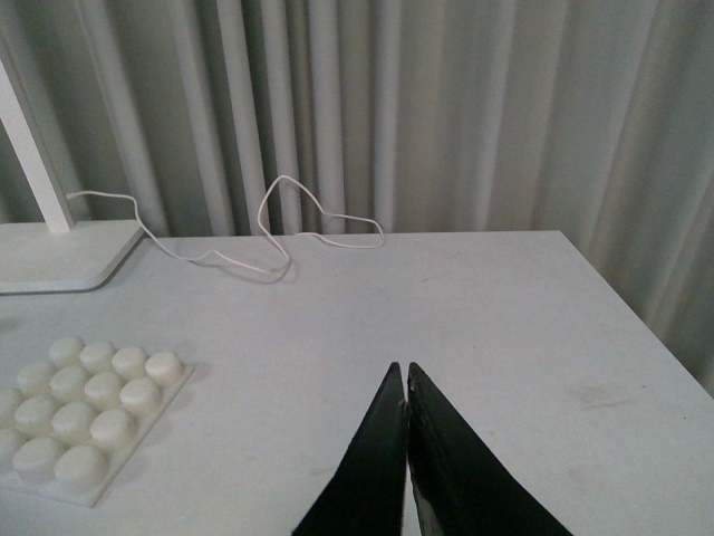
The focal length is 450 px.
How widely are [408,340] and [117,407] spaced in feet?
0.818

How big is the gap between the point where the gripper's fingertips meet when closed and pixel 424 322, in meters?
0.350

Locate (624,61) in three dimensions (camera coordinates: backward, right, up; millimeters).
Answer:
(-513, 311, 246)

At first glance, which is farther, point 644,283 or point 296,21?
point 644,283

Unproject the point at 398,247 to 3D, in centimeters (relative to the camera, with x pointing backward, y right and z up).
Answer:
(-58.3, 5.4, 3.4)

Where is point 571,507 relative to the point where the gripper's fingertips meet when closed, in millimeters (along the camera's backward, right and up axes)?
(-177, 127, -125)

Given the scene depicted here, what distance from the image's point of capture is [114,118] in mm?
564

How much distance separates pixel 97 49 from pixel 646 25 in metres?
0.625

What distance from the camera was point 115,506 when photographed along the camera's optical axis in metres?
0.284

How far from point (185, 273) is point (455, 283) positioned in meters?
0.319

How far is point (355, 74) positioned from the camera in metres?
0.551

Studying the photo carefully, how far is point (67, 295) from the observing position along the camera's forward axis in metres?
0.495

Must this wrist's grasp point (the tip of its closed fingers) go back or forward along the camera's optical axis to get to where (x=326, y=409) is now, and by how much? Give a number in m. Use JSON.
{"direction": "forward", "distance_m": 0.250}

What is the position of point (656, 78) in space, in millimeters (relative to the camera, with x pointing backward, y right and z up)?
(-538, 366, 238)

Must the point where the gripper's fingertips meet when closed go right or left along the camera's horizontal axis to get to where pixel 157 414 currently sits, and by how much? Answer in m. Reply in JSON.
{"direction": "left", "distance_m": 0.162}

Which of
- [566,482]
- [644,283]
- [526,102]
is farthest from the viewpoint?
[644,283]

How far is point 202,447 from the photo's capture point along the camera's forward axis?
0.322 meters

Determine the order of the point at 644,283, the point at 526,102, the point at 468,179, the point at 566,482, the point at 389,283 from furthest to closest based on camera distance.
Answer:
the point at 644,283, the point at 468,179, the point at 526,102, the point at 389,283, the point at 566,482

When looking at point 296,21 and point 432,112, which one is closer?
point 296,21

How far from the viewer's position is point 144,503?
0.286m

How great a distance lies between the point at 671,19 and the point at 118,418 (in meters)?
0.684

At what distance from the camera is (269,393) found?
14.40 inches

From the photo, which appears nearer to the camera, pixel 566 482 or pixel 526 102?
pixel 566 482

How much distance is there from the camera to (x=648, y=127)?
573 millimetres

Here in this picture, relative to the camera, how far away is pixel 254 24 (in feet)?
1.696

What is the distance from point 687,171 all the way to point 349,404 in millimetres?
534

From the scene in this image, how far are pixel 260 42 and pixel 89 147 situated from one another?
0.285m
